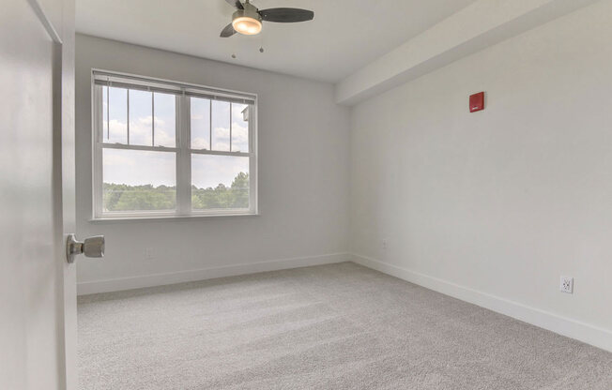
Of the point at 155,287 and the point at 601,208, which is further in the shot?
the point at 155,287

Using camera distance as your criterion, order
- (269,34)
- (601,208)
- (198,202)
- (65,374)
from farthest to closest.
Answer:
(198,202)
(269,34)
(601,208)
(65,374)

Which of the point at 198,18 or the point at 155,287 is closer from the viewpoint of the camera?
the point at 198,18

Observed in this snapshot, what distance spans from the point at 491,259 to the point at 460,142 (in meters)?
1.15

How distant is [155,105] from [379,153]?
2796 mm

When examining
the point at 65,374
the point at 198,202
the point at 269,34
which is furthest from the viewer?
the point at 198,202

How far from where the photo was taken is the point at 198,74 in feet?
12.1

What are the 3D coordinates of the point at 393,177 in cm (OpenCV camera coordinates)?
(110, -22, 391)

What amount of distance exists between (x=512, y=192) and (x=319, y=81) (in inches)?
112

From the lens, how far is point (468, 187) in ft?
9.91

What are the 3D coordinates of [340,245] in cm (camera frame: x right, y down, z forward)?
(51, 75, 466)

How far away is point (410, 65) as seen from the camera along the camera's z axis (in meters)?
3.26

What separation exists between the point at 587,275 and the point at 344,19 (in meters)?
2.81

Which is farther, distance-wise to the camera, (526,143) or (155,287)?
(155,287)

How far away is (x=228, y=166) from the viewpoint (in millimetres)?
3971

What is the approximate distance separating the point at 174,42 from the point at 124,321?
2.76m

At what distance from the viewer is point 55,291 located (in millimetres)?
618

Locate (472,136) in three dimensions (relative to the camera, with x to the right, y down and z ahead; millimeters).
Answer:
(1596, -562, 2982)

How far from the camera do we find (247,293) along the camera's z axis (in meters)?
3.23

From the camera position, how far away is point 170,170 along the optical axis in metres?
3.62

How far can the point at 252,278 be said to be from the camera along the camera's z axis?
3752 mm

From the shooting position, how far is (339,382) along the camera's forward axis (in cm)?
175

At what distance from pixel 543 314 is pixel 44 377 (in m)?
3.07
